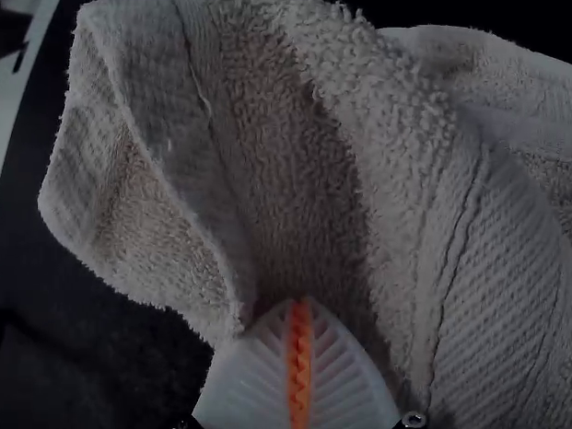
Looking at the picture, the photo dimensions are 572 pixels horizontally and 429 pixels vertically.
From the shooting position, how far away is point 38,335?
0.34m

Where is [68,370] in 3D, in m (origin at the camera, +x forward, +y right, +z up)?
(0.297, -0.146, -0.104)

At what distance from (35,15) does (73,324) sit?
1.758 ft

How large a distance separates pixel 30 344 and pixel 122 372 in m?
0.15

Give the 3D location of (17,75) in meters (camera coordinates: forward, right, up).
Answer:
(0.583, -0.372, 0.194)

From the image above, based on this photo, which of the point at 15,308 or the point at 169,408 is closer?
the point at 169,408

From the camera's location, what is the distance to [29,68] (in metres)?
0.54

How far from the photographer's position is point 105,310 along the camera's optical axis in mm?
271

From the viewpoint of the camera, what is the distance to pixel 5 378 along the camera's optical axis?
15.69 inches

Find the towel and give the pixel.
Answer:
(275, 133)

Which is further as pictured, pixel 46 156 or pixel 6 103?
pixel 6 103

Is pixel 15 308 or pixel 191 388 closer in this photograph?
pixel 191 388

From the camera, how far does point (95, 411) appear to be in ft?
0.88

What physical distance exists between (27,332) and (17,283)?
0.05 meters

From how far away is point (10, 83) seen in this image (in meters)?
0.60

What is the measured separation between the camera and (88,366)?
0.912 ft

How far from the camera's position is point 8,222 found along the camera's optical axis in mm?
427

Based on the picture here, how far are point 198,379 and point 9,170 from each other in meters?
0.37
